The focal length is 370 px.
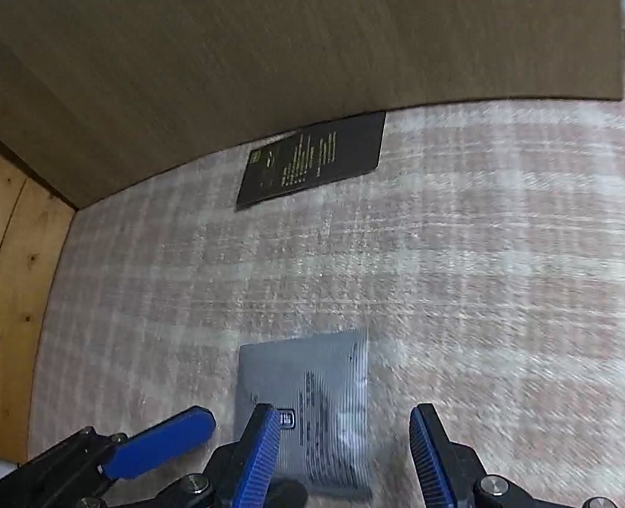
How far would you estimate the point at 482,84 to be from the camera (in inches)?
6.83

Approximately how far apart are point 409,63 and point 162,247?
20.8 centimetres

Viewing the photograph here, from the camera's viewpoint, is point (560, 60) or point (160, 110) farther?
point (160, 110)

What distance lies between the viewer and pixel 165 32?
0.195m

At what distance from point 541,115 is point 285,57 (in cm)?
14.3

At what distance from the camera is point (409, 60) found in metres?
0.178

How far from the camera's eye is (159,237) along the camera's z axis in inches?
10.72

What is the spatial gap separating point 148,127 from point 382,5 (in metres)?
0.208

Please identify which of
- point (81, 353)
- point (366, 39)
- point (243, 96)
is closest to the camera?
point (366, 39)

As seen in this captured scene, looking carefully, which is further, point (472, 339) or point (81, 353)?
point (81, 353)

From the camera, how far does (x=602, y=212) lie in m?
0.119

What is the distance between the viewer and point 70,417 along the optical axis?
27.0 centimetres

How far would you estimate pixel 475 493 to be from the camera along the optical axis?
64 mm

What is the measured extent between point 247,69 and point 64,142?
0.234m

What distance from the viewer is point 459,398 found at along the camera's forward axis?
0.123 meters

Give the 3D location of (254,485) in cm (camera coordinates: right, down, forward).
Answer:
(-1.6, 5.7, 7.9)

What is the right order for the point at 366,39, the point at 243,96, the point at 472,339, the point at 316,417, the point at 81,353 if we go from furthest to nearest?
the point at 81,353
the point at 243,96
the point at 366,39
the point at 316,417
the point at 472,339

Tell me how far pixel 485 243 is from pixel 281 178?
0.411ft

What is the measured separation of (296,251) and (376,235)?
4.4 cm

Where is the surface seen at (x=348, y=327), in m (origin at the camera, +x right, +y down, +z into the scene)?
(0.016, 0.032, 0.160)

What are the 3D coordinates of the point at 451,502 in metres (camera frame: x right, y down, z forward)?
(0.029, 0.052, 0.062)

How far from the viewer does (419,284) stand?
15.1cm

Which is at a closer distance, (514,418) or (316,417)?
(514,418)
